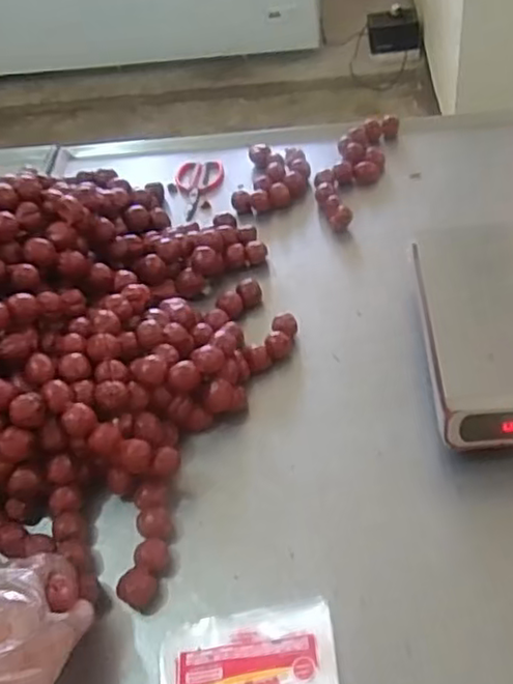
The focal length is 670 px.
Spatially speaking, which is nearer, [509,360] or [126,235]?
[509,360]

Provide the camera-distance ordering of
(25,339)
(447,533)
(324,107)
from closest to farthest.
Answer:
(447,533) < (25,339) < (324,107)

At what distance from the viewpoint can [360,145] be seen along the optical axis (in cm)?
106.6

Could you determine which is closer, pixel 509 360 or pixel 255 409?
pixel 509 360

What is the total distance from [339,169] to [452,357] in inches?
18.08

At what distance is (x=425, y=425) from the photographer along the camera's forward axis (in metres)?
0.76

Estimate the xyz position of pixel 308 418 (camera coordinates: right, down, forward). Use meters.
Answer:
(0.063, 0.092, 0.802)

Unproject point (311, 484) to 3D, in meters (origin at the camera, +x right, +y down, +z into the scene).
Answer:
(0.062, 0.159, 0.743)

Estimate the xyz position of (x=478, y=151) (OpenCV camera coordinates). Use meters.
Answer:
(0.370, -0.316, 1.099)

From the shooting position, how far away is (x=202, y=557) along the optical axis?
697 millimetres

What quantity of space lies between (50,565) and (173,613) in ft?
0.42

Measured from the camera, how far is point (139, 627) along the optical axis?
652mm

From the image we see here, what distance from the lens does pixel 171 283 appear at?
93.5cm

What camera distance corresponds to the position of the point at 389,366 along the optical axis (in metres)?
0.83

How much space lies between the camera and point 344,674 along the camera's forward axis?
605mm

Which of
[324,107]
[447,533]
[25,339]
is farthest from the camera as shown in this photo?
[324,107]

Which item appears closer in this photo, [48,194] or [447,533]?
[447,533]

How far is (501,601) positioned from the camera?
62.4 centimetres

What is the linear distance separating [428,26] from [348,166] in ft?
5.51

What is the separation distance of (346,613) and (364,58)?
8.135 feet

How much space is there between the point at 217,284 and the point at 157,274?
95 mm

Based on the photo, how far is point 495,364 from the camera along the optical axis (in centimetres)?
68.2

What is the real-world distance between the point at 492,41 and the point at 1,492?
5.648 feet
